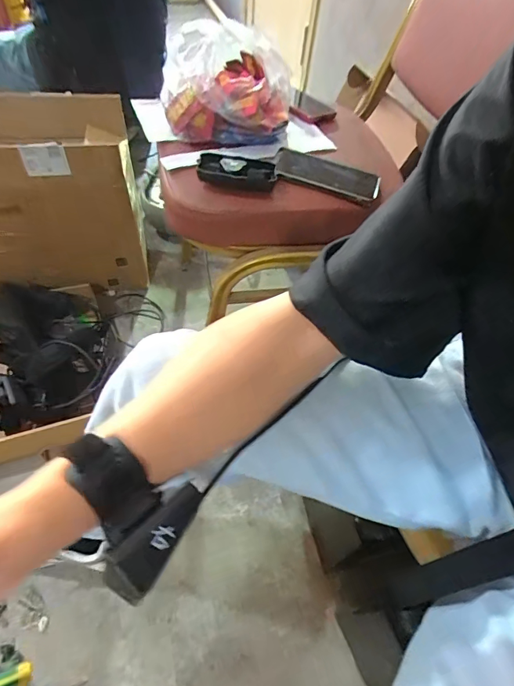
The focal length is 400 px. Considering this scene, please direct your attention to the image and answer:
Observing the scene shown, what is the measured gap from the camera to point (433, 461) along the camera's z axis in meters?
0.39

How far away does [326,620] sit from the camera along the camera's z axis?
687 millimetres

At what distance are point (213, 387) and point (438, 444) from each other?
24.4 cm

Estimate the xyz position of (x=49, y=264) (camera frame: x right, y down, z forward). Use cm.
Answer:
(-47.1, -17.7, 91.8)

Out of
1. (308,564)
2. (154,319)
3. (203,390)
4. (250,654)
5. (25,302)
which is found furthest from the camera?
(154,319)

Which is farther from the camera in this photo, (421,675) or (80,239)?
(80,239)

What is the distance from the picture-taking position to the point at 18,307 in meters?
0.89

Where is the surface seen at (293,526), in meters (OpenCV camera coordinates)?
(0.068, 0.341, 0.752)

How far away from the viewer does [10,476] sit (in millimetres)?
750

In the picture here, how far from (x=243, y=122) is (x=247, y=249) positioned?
6.87 inches

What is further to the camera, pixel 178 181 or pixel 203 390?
pixel 178 181

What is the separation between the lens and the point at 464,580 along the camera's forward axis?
1.252ft

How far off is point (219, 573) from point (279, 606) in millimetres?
116

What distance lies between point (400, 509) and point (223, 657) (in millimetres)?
463

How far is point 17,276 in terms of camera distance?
910 mm

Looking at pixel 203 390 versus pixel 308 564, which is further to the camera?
pixel 308 564

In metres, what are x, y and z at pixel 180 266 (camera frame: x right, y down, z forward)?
(-0.220, -0.220, 1.162)

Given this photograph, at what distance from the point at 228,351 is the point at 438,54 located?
0.66 meters

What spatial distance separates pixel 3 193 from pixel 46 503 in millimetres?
663

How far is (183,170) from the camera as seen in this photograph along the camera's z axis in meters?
0.56

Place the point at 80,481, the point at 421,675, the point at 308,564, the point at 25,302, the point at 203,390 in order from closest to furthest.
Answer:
the point at 80,481 < the point at 203,390 < the point at 421,675 < the point at 308,564 < the point at 25,302

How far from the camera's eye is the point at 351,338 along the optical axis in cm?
27.7

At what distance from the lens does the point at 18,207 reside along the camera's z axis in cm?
73.4
